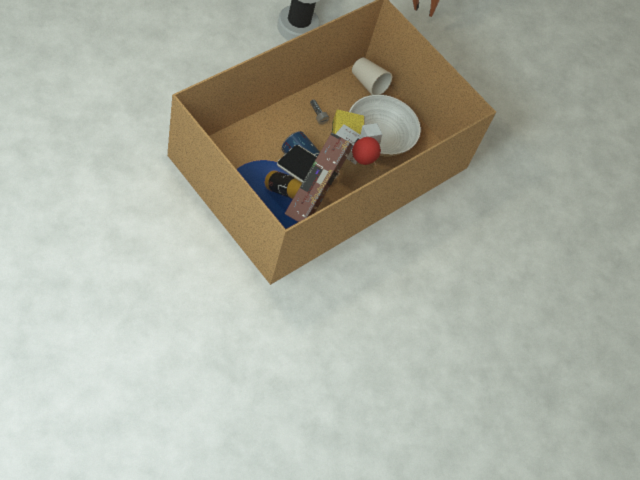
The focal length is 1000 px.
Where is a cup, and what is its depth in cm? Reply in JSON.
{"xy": [372, 76], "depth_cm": 241.0}
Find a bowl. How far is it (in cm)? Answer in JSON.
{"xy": [390, 122], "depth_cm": 245.8}
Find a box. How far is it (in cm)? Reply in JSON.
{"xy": [319, 178], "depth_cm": 210.8}
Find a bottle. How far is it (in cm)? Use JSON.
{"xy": [282, 184], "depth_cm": 221.7}
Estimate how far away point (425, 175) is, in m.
2.276
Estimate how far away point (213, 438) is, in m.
1.973
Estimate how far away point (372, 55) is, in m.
2.526
